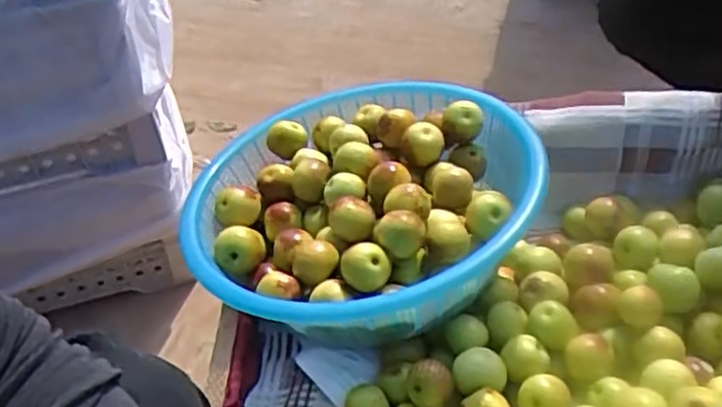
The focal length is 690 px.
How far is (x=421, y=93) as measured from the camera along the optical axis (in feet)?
2.009

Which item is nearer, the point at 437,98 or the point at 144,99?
the point at 437,98

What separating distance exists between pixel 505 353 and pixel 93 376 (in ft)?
0.888

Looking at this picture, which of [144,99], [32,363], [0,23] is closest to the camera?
[32,363]

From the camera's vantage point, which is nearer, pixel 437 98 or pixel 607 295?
pixel 607 295

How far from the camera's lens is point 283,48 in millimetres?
1377

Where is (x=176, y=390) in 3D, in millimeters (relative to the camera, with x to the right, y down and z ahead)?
(-121, 123, 452)

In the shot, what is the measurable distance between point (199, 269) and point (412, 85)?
252 mm

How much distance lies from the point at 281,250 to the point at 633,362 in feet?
0.858

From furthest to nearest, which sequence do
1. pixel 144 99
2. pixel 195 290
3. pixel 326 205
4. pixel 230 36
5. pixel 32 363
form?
1. pixel 230 36
2. pixel 195 290
3. pixel 144 99
4. pixel 326 205
5. pixel 32 363

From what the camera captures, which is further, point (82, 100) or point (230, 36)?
point (230, 36)

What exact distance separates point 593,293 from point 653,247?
7.4 cm

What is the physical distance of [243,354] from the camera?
0.532 meters

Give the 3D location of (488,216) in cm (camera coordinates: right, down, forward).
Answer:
(9.1, 0.9, 48.9)

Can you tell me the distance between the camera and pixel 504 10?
1470 mm

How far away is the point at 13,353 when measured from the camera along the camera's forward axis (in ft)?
1.127

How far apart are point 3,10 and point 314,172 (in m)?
0.394

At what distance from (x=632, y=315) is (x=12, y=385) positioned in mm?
384

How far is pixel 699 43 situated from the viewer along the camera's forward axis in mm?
1109

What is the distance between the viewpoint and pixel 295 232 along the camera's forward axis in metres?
0.523

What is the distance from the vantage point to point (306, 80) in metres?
1.288

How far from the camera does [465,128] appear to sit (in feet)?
1.830

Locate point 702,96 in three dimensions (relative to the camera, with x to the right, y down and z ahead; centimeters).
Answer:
(28.8, -9.0, 57.9)
